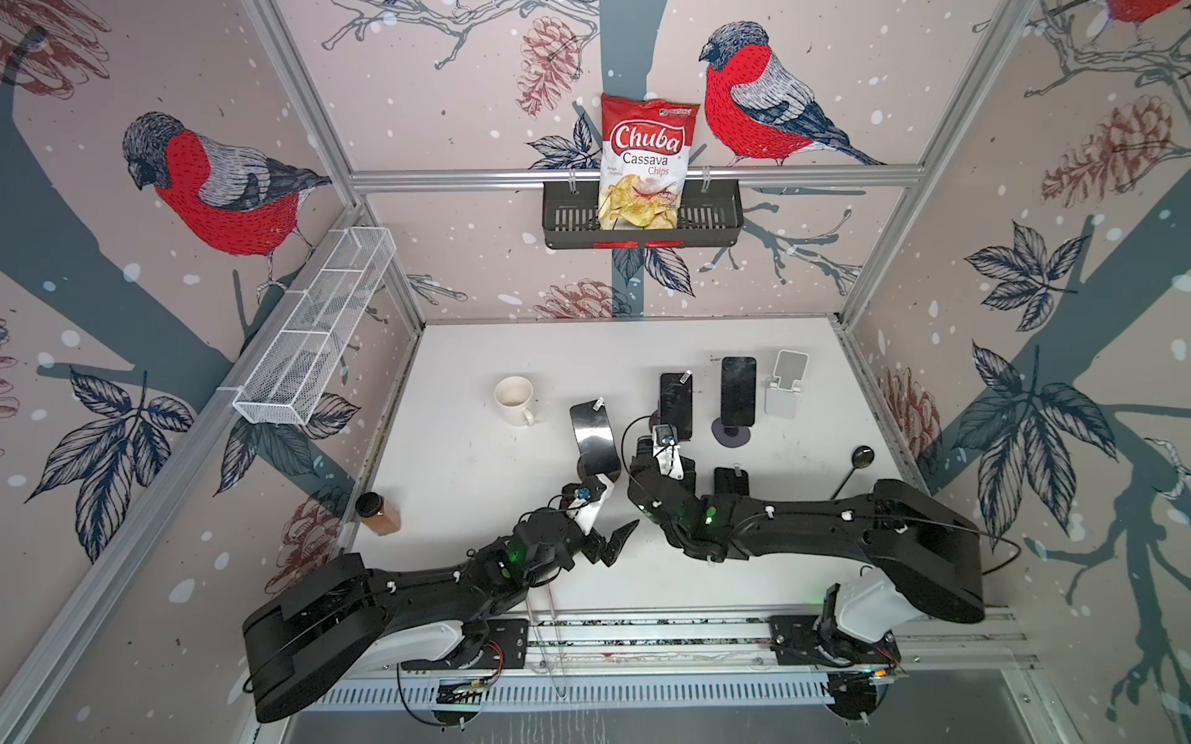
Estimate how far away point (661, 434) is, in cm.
73.1
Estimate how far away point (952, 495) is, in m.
0.904
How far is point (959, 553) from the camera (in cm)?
45.3
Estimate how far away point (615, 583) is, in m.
0.814
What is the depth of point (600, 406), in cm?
89.9
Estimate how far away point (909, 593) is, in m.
0.451
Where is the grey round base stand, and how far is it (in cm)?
(732, 436), 100.1 cm
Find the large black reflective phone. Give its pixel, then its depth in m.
(591, 425), 0.876 m
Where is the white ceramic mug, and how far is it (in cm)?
(513, 394), 100.2 cm
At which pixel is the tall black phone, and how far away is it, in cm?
(738, 398), 94.3 cm
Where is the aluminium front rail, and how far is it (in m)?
(739, 645), 0.758 m
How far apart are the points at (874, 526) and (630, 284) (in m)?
0.853
